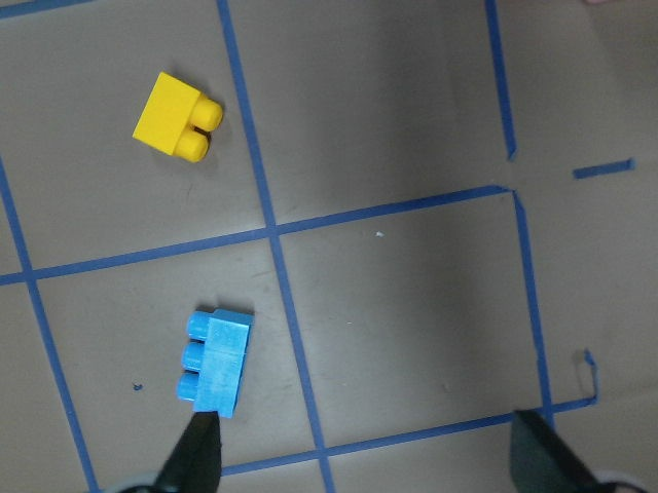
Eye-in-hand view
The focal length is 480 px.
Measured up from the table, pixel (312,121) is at 0 mm.
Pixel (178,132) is 32 mm above the table.
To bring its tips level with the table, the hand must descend 305 mm.
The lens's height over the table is 455 mm.
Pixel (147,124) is 32 mm above the table.
